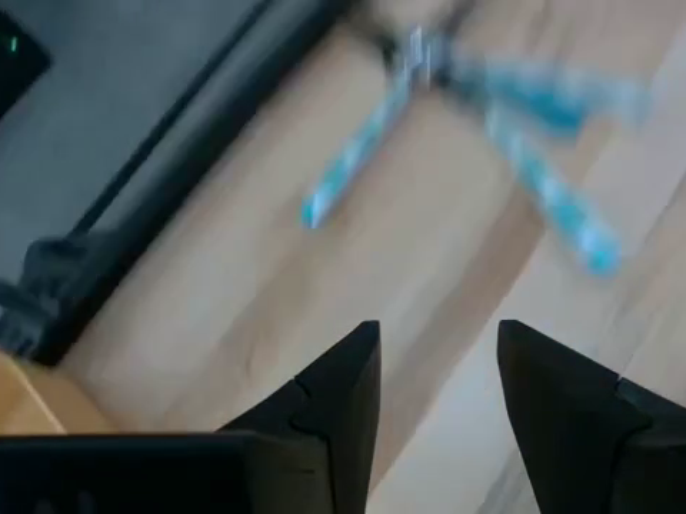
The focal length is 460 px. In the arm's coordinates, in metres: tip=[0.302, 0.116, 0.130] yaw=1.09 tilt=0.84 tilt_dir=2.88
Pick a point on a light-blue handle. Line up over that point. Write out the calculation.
Light-blue handle: pixel (362, 144)
Going straight down, the gripper lands at: (484, 418)
Error right in the picture: about -0.062 m
Error up in the picture: about 0.169 m
Picture right, in the arm's axes = (cos(yaw), sin(yaw)) = (cos(1.09), sin(1.09)) = (0.462, 0.887)
Picture up, in the arm's axes = (-sin(yaw), cos(yaw)) = (-0.887, 0.462)
Move = error right * picture right + error up * picture up = -0.062 * (0.462, 0.887) + 0.169 * (-0.887, 0.462) = (-0.179, 0.023) m
Goal = tip + move = (0.302, 0.116) + (-0.179, 0.023) = (0.123, 0.139) m
Length of the move = sqrt((-0.179)^2 + 0.023^2) = 0.180 m
Lined up already (within 0.02 m)? 0.180 >= 0.02, so no
